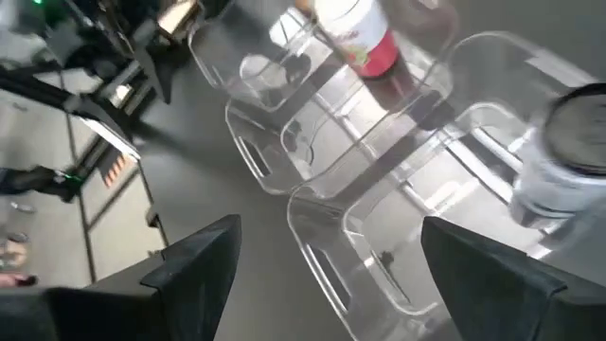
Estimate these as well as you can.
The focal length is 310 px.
For alignment with the can at x=352, y=19, how should the TCP move across and up or down in its own frame? Report lengths in inches. Leave out the unit. Use signs: + is left and up. -> [-2, +4]
How far must the end effector move forward until its tips are level with the can at x=352, y=19? Report lengths in inches. Leave out the unit. -> 10
